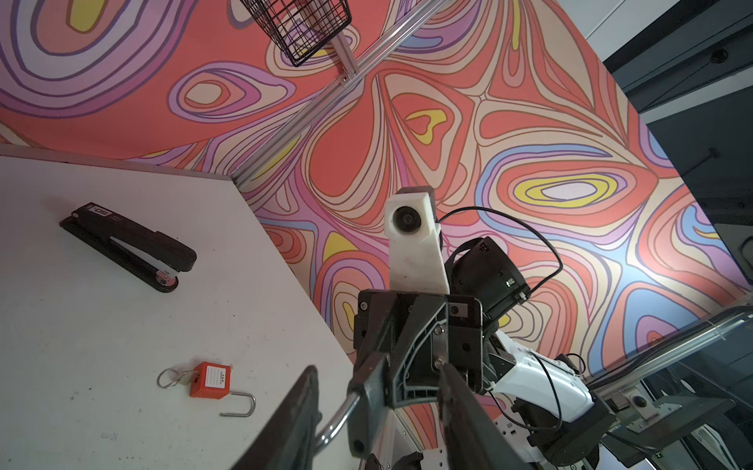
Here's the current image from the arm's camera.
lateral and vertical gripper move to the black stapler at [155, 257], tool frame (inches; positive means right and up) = -13, -5
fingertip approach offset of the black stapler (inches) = 11
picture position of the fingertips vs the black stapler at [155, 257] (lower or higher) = lower
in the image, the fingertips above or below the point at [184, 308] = below
